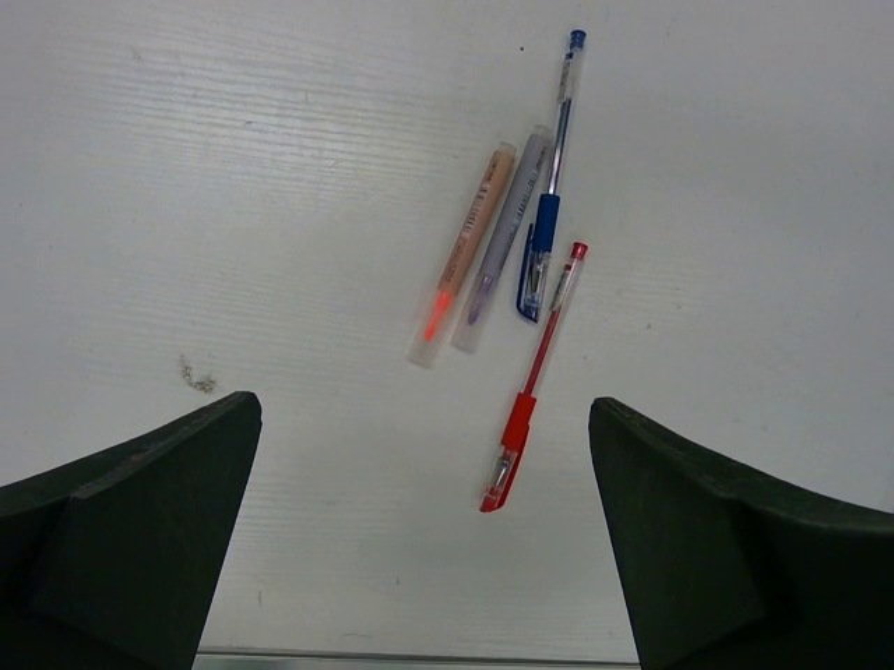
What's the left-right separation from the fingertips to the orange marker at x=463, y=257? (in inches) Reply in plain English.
I need to move sideways to line up with the orange marker at x=463, y=257, and the move is 0.6 inches to the right.
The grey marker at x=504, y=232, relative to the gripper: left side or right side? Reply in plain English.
To bring the tool in line with the grey marker at x=504, y=232, nudge it right.
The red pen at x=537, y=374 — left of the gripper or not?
No.
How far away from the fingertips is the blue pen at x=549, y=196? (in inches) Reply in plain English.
Right now, the blue pen at x=549, y=196 is 6.6 inches from the gripper tips.
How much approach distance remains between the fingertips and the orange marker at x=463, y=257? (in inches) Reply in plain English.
In the pointing direction, the distance still to close between the jaws and the orange marker at x=463, y=257 is 4.9 inches.
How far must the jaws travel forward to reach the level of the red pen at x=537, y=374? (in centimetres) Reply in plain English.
The fingertips would draw level with the red pen at x=537, y=374 after a forward move of 8.8 centimetres.
